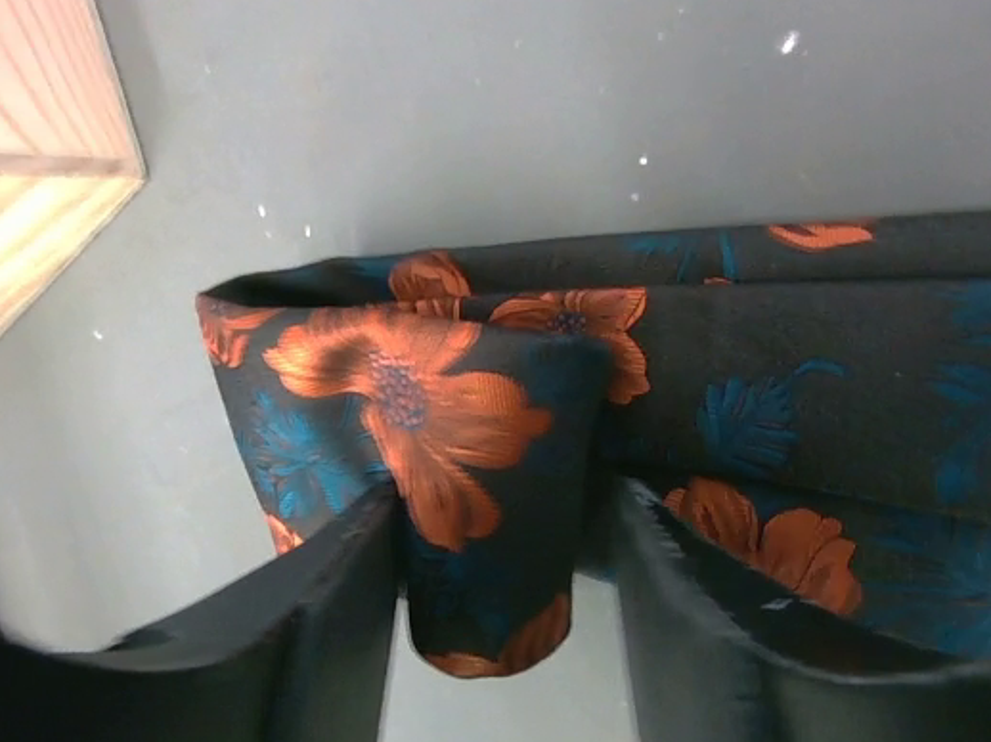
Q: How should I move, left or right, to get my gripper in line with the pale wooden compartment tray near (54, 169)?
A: Left.
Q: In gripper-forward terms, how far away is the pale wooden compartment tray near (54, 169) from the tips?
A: 4.6 in.
